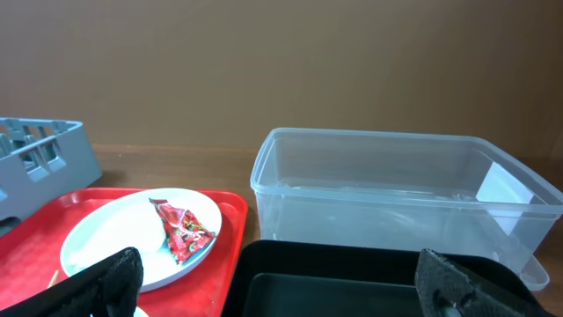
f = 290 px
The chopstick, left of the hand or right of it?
left

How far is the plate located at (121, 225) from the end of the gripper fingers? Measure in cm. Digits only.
36.4

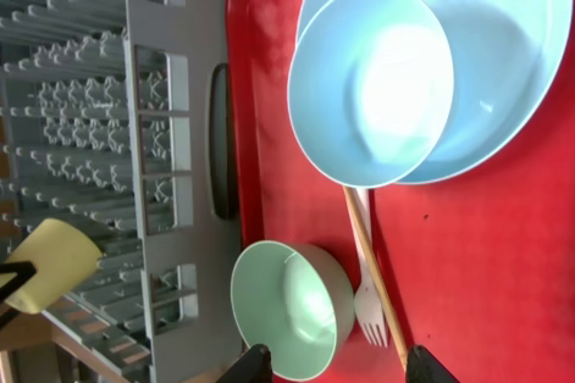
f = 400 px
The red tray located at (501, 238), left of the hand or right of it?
right

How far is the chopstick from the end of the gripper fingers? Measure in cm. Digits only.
21.9

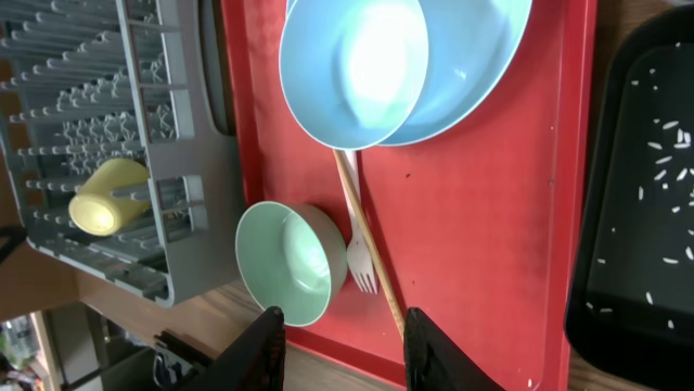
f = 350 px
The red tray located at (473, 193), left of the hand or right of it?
right

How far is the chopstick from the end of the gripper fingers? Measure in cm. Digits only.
21.8

